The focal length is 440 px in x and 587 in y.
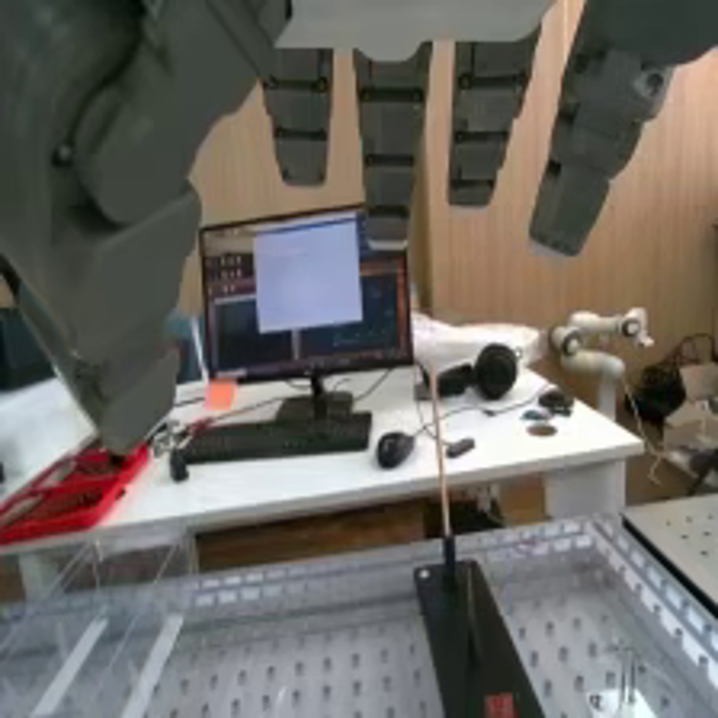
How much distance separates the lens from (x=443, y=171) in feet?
8.61

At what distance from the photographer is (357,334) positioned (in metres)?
1.12

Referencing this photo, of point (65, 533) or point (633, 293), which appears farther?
point (633, 293)

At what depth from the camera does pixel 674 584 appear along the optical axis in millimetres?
411

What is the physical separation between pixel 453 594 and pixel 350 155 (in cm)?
259.2

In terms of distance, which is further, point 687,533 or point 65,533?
point 65,533

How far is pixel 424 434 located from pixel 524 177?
7.000 feet

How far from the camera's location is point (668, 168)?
2763 millimetres

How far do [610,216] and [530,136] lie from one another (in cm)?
65.5

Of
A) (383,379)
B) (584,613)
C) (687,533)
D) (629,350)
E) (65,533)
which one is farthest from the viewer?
(629,350)

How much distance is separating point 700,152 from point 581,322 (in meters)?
1.23

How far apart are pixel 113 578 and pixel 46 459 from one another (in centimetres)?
78.0

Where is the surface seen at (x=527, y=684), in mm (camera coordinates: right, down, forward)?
(124, 187, 330)

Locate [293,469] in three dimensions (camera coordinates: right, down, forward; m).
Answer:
(-0.142, 0.170, 0.890)

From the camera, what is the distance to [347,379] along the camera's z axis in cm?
137.7

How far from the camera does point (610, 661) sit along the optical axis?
0.35 meters

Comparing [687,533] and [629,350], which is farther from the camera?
[629,350]

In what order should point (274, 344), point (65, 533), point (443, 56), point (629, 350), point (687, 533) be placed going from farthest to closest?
point (629, 350) → point (443, 56) → point (274, 344) → point (65, 533) → point (687, 533)

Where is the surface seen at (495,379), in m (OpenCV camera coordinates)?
(0.326, 0.041, 1.087)

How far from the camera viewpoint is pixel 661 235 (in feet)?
9.22

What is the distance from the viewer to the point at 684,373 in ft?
7.81

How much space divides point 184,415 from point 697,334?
126.42 inches

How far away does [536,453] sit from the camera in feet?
2.73
